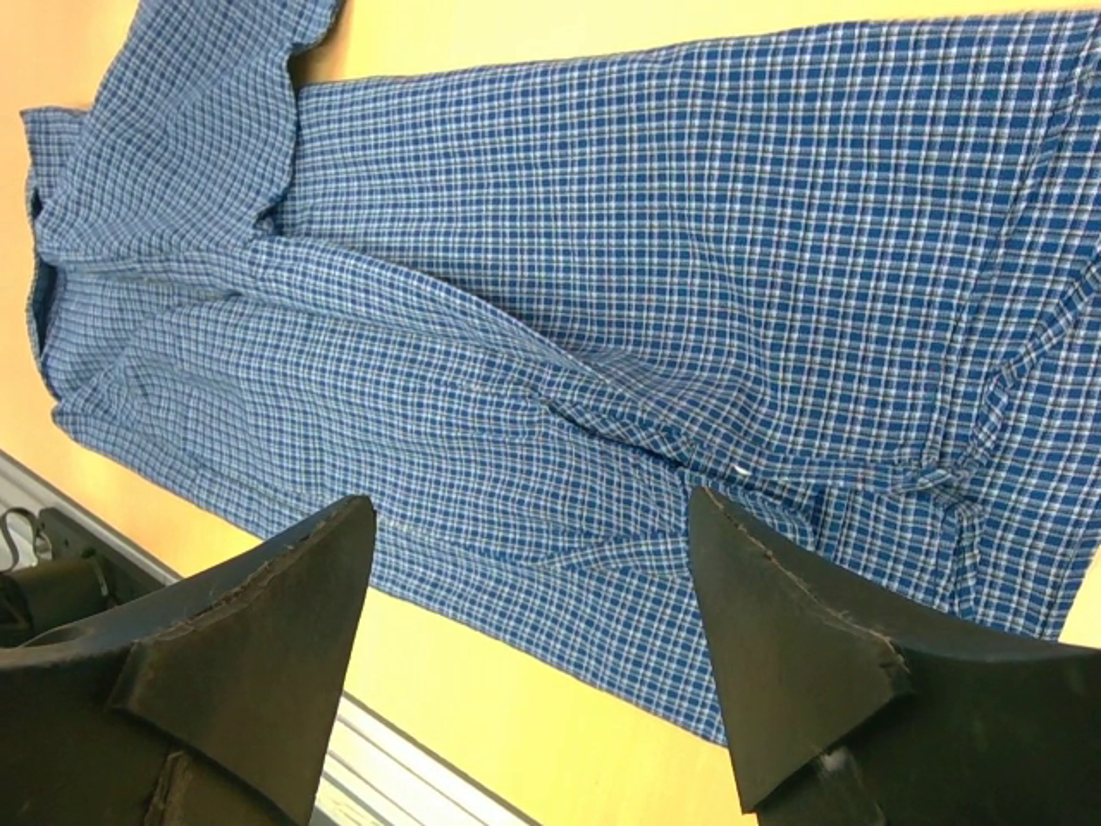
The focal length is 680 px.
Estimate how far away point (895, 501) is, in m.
0.236
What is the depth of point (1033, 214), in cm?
20.8
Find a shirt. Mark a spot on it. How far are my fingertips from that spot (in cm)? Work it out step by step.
Where the fingertips would meet: at (530, 506), depth ≈ 14.9 cm
Shirt: at (602, 258), depth ≈ 28.2 cm
Forward = object depth - fingertip depth = 28.2 - 14.9 = 13.3 cm
Right of the fingertips ≈ 2.6 cm
Down from the fingertips ≈ -8.5 cm
Distance = √(forward² + right² + down²) = √(13.3² + 2.6² + (-8.5)²) = 16.0 cm
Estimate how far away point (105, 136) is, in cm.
43.3
